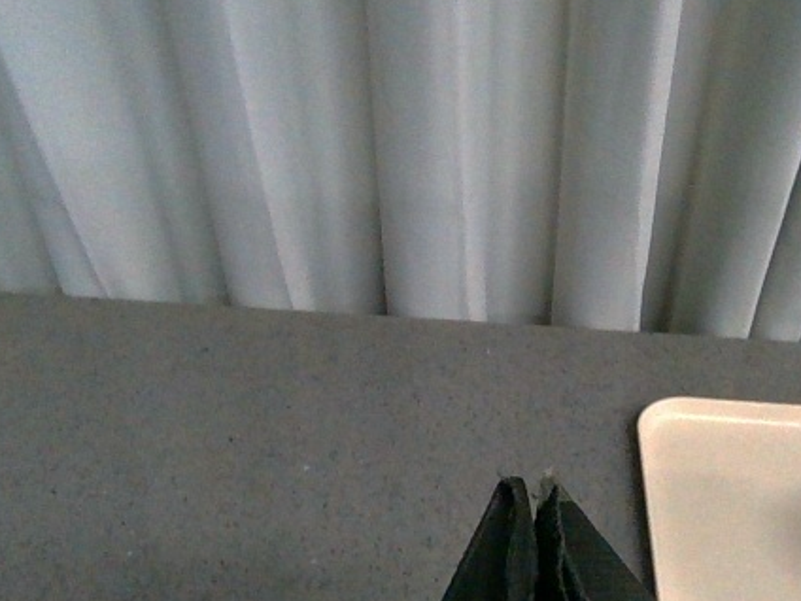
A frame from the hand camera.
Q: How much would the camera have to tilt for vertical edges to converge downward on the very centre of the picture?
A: around 62°
